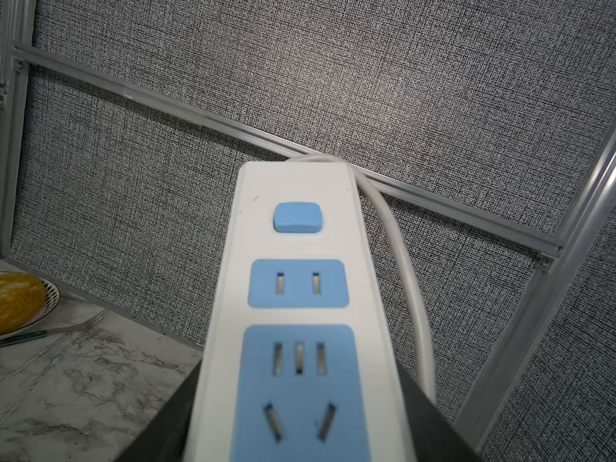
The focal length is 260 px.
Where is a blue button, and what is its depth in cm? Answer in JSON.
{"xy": [297, 217], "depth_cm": 10.1}
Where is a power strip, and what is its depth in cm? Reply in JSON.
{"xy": [299, 390], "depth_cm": 7.0}
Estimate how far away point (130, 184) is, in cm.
60.3
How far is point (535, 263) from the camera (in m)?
0.479
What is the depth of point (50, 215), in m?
0.653
